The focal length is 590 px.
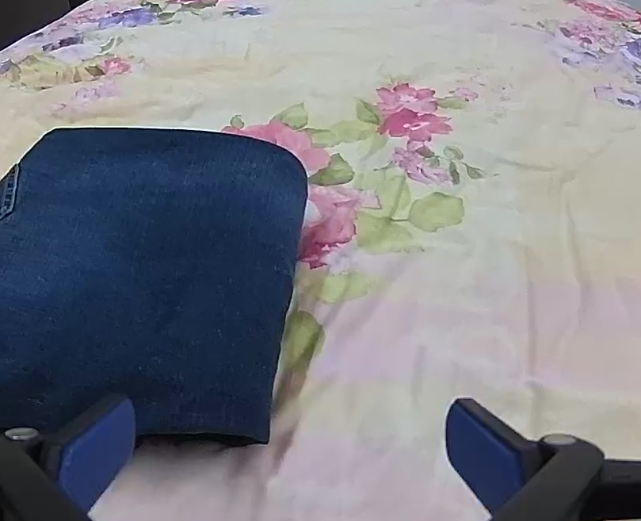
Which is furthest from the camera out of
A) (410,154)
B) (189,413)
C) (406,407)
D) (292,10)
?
(292,10)

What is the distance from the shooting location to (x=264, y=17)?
2.809 ft

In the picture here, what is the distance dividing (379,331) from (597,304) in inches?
6.23

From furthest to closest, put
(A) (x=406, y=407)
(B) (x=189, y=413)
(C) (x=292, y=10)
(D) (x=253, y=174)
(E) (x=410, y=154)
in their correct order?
(C) (x=292, y=10), (E) (x=410, y=154), (D) (x=253, y=174), (A) (x=406, y=407), (B) (x=189, y=413)

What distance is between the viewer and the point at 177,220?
1.210 feet

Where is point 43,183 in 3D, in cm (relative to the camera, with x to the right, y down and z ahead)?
(-20.2, -5.7, 39.9)

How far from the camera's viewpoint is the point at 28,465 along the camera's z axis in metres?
0.078

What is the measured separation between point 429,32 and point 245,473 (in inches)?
27.11

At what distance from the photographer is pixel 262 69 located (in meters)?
0.687

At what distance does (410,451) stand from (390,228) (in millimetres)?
190

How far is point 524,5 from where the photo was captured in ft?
3.006

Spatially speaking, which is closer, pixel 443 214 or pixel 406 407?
pixel 406 407

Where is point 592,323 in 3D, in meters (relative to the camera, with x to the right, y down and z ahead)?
(0.184, 0.042, 0.369)

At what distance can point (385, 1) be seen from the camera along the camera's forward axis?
90.5 cm

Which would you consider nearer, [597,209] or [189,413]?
[189,413]

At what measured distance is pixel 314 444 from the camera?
1.001 ft

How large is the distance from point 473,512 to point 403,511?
0.035 m

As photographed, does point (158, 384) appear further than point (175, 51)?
No

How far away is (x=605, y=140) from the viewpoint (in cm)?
55.5

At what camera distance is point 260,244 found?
354 millimetres

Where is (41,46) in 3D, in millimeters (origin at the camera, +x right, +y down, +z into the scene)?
(-408, -317, 765)

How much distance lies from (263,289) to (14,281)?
0.154m

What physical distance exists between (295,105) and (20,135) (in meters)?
0.301
